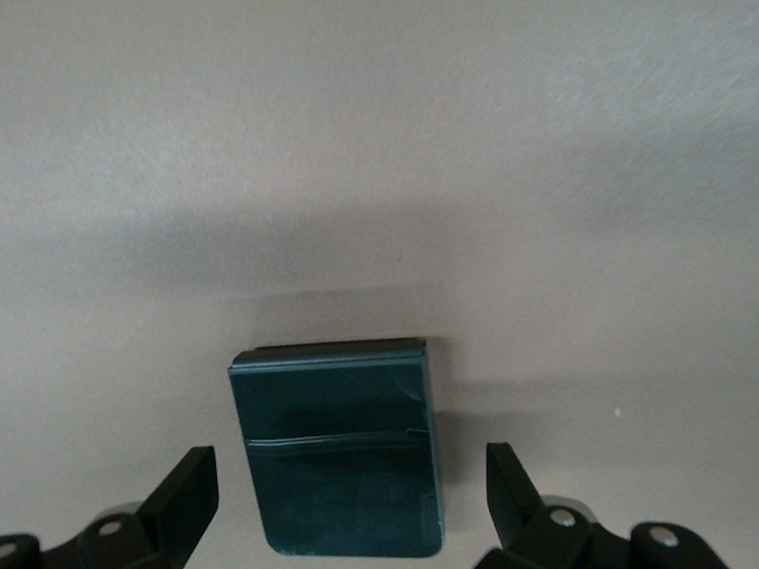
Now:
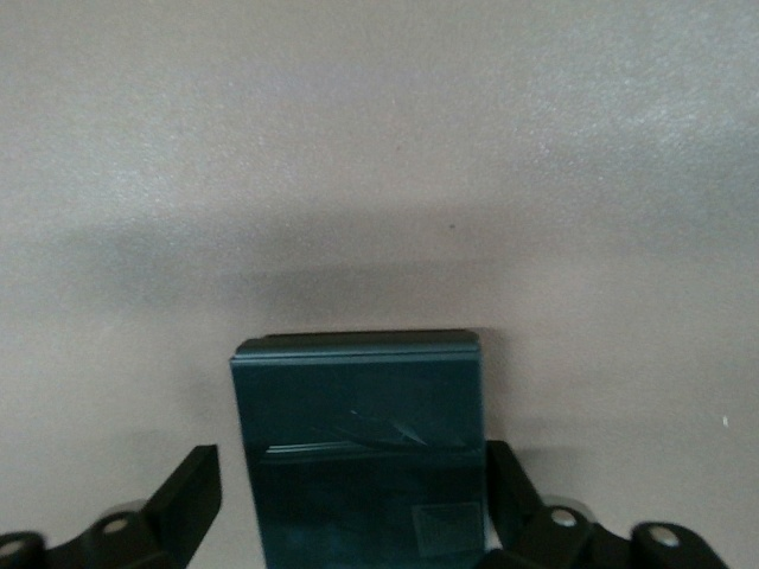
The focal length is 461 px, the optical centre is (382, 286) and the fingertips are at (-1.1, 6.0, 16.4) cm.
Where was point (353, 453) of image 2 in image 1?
[330, 446]
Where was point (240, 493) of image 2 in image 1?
[240, 475]
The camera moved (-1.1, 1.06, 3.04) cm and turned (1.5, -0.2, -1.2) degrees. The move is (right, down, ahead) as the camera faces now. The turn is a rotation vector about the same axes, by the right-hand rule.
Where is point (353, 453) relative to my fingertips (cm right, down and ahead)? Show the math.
In image 1: (330, 446)
Lens distortion: small
Corrected for the turn = (330, 446) rotated by (-1.5, 0.2, 1.2) degrees = (328, 458)
Shift in x = 328 − 353 = -25 px
Pixels from centre = 328 − 382 = -54 px
Depth = (focal length × move right − pixels from centre × move ahead) / shift = (461 × (-1.1) − (-54) × 3.04) / (-25) = (-507.1 − (-164.16)) / (-25) = -342.94 / (-25) = 13.7 cm
Right of the camera = (x − centre x) × depth / focal length = (353 − 382) × 13.7 / 461 = -0.9 cm
Down from the camera = (y − centre y) × depth / focal length = (453 − 286) × 13.7 / 461 = 5.0 cm
Offset = (right, down, depth) − fingertips = (-0.9, 5.0, 13.7) − (-1.1, 6.0, 16.4) = (0.2, -1.0, -2.7) cm
Between the fingers? maybe
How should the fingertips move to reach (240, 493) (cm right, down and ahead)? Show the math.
In image 1: (240, 475)
Lens distortion: small
Corrected for the turn = (240, 475) rotated by (-1.5, 0.2, 1.2) degrees = (236, 486)
Shift in y = 486 − 493 = -7 px, too small to triangulate
Depth ≈ 15.7 cm
Right of the camera = (x − centre x) × depth / focal length = (240 − 382) × 15.7 / 461 = -4.8 cm
Down from the camera = (y − centre y) × depth / focal length = (493 − 286) × 15.7 / 461 = 7.0 cm
Offset = (right, down, depth) − fingertips = (-4.8, 7.0, 15.7) − (-1.1, 6.0, 16.4) = (-3.7, 1.0, -0.7) cm
Between the fingers? maybe
